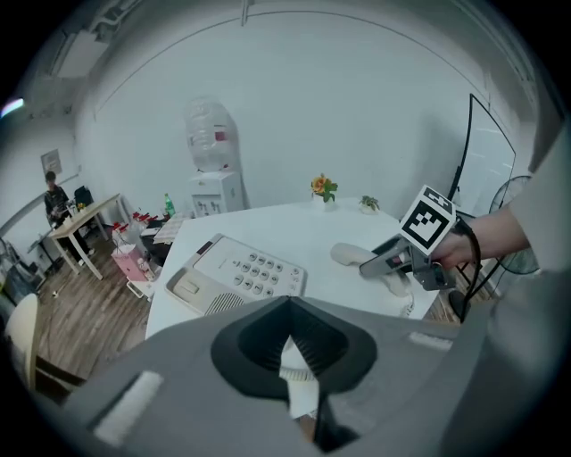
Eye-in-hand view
What's the additional depth of the spot at x=254, y=235 compared with the spot at x=318, y=288? No need to be exact.
=> 15 cm
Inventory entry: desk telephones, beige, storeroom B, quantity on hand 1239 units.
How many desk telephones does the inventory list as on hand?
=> 1239 units
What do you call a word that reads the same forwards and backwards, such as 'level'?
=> A palindrome
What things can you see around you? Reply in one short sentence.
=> I can see a white table with a corded telephone and small potted plants, a water dispenser, a second gripper held by a hand, and a person at a wooden table.
which is nearer, the spot at x=221, y=199 or the handset at pixel x=355, y=255
=> the handset at pixel x=355, y=255
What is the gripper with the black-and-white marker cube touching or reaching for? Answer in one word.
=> Handset
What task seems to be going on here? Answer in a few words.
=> Handling a telephone's receiver
